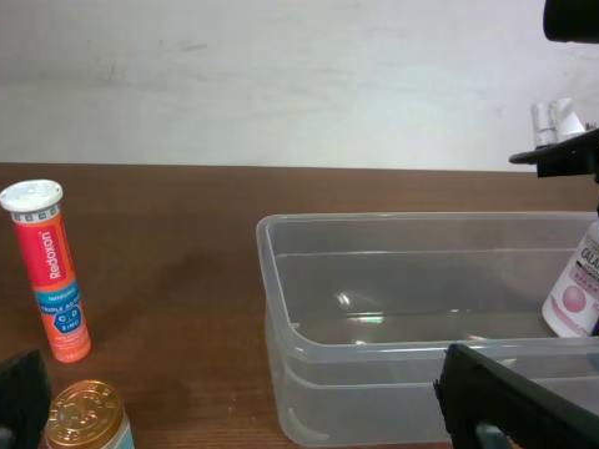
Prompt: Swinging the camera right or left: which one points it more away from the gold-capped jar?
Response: right

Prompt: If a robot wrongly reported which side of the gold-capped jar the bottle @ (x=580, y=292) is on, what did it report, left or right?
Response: left

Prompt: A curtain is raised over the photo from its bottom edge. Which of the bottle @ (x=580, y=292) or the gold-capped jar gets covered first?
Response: the gold-capped jar

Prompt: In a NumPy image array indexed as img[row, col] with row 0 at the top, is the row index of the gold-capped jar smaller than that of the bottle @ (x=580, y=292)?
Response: no

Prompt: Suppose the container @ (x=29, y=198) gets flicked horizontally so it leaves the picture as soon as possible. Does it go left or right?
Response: left

